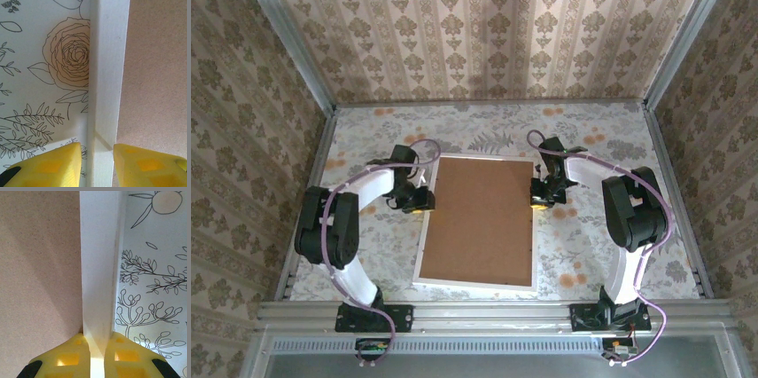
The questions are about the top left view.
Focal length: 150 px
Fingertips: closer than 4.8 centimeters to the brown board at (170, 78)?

No

